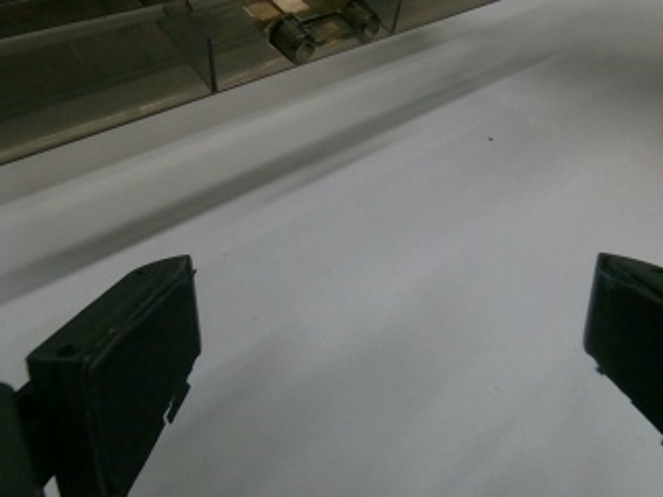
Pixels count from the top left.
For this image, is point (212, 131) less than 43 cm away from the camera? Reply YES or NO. YES
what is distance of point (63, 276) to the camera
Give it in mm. 136 mm
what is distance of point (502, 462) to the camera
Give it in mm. 115 mm
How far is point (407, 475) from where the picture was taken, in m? 0.112 m
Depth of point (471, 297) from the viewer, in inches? 5.6 in
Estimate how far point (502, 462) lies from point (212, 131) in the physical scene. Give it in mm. 150 mm
